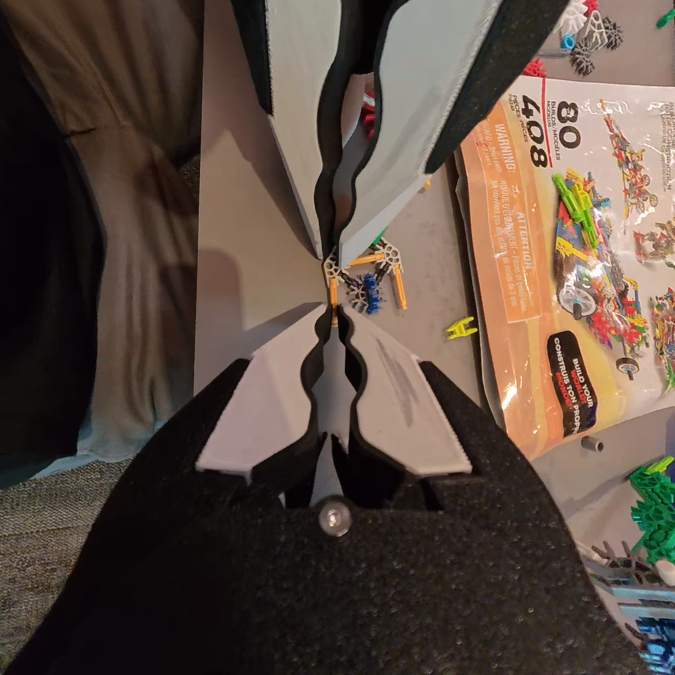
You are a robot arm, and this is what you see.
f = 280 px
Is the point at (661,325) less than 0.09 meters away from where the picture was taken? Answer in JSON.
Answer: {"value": false}
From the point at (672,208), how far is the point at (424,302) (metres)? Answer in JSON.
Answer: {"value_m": 0.245}
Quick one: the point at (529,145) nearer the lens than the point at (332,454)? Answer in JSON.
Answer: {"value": false}
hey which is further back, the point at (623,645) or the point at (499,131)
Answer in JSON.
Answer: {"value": "point at (499,131)"}
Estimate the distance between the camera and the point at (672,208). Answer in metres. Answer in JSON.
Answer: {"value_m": 0.232}
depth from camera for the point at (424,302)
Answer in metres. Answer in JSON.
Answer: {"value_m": 0.172}
